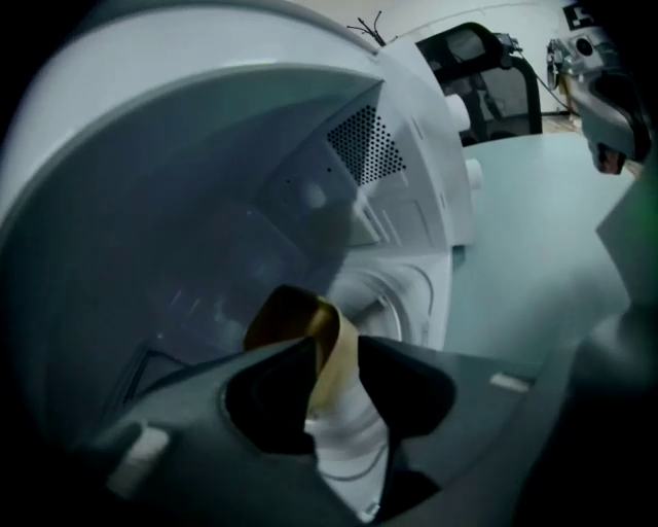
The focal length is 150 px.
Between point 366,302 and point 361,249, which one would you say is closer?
point 366,302

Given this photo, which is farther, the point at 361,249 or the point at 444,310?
the point at 361,249

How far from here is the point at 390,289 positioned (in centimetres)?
17.7

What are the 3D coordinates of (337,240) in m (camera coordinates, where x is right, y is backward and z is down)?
(0.003, -0.233, -0.032)

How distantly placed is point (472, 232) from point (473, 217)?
0.97 inches

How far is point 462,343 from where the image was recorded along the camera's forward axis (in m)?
0.126

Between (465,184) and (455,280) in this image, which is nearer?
(465,184)

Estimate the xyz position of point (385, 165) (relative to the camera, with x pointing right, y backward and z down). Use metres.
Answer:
(0.043, -0.120, -0.084)

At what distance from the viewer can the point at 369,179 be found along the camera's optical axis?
0.445ft

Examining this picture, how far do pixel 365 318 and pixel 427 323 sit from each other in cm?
6.9

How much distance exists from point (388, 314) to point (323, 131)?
0.191 meters

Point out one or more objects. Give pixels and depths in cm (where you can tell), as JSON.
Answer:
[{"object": "container", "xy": [300, 321]}, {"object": "perforated vent", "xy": [365, 149], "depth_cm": 11.3}]

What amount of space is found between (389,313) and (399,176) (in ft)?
0.446

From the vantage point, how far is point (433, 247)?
16.4 cm

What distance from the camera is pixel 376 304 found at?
0.176 metres

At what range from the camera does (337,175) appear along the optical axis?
14.6 centimetres

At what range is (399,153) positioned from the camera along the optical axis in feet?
0.342

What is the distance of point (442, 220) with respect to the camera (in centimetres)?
13.5
